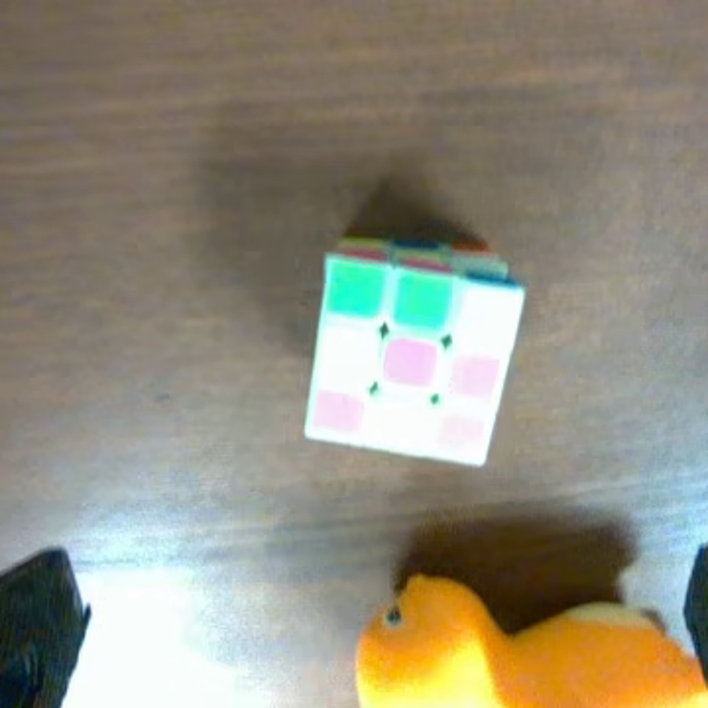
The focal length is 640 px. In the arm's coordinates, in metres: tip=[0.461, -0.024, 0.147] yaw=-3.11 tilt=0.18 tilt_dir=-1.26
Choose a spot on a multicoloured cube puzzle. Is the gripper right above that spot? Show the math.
Multicoloured cube puzzle: at (421, 295)
Where the gripper would land: (407, 378)
Offset right in the picture ≈ 0.004 m
Offset up in the picture ≈ 0.025 m
Picture right, in the arm's axes = (cos(yaw), sin(yaw)) = (cos(-3.11), sin(-3.11)) = (-1.000, -0.032)
Picture up, in the arm's axes = (-sin(yaw), cos(yaw)) = (0.032, -1.000)
Move = offset right × picture right + offset up × picture up = 0.004 × (-1.000, -0.032) + 0.025 × (0.032, -1.000) = (-0.003, -0.025) m
New position = tip + move = (0.461, -0.024) + (-0.003, -0.025) = (0.458, -0.049) m
Distance to move = √((-0.003)² + (-0.025)²) = 0.025 m
Lined up (within 0.02 m)? 0.025 ≥ 0.02, so no
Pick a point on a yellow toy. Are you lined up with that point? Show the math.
Yellow toy: at (592, 657)
Where the gripper would land: (407, 378)
Offset right in the picture ≈ 0.070 m
Offset up in the picture ≈ -0.114 m
Picture right, in the arm's axes = (cos(yaw), sin(yaw)) = (cos(-3.11), sin(-3.11)) = (-1.000, -0.032)
Picture up, in the arm's axes = (-sin(yaw), cos(yaw)) = (0.032, -1.000)
Move = offset right × picture right + offset up × picture up = 0.070 × (-1.000, -0.032) + (-0.114) × (0.032, -1.000) = (-0.074, 0.112) m
New position = tip + move = (0.461, -0.024) + (-0.074, 0.112) = (0.387, 0.088) m
Distance to move = √((-0.074)² + 0.112²) = 0.134 m
Lined up (within 0.02 m)? 0.134 ≥ 0.02, so no
